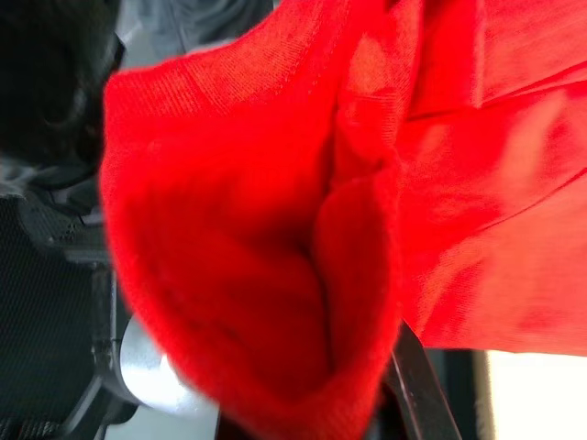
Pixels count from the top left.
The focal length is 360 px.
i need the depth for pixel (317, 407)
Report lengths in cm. 6.3
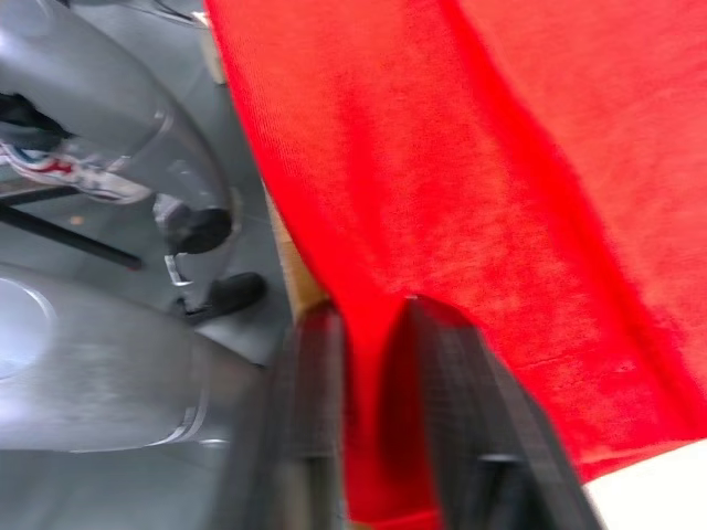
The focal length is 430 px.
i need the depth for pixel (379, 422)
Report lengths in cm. 8.9
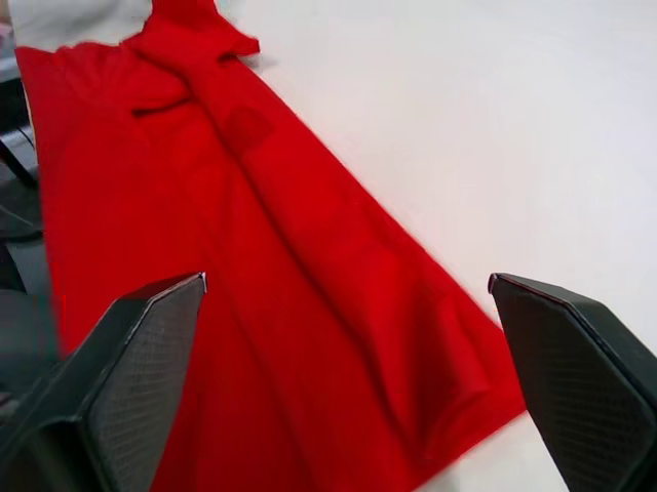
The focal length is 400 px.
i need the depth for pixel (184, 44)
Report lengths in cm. 33.2
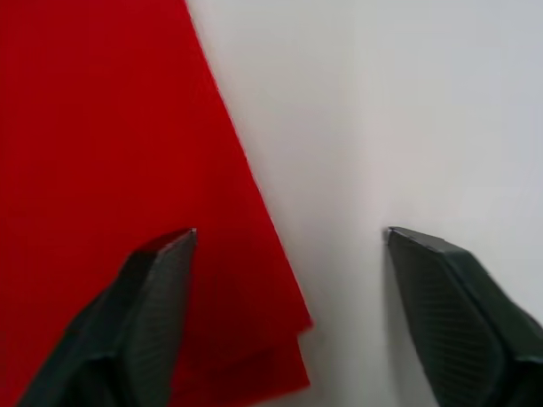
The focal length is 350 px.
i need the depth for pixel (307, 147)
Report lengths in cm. 11.3
